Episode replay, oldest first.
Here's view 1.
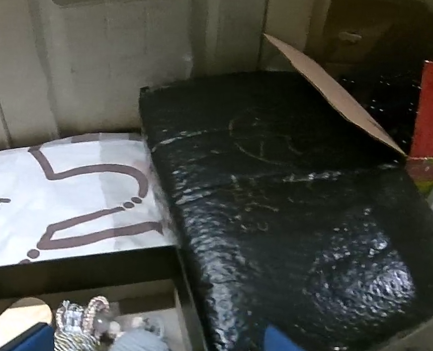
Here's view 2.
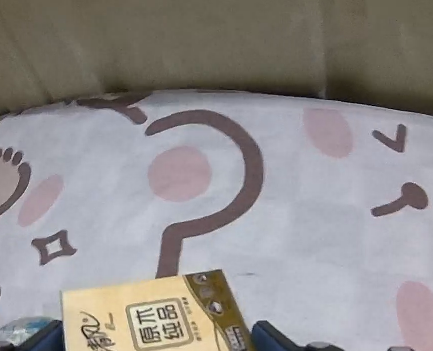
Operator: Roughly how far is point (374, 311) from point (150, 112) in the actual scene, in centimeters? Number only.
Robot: 20.9
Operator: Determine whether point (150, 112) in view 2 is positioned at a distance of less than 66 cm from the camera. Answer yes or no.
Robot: yes
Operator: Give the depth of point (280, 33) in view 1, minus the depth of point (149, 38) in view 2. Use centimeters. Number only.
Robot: 20.6
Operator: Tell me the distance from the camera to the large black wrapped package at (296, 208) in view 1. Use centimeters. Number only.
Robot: 30.7
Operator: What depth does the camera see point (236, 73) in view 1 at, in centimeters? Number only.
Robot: 47.9
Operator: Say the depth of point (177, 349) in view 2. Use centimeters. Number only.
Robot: 10.9
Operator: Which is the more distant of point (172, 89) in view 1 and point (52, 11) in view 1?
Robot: point (172, 89) in view 1
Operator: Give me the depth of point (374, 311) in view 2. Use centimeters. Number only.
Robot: 15.7
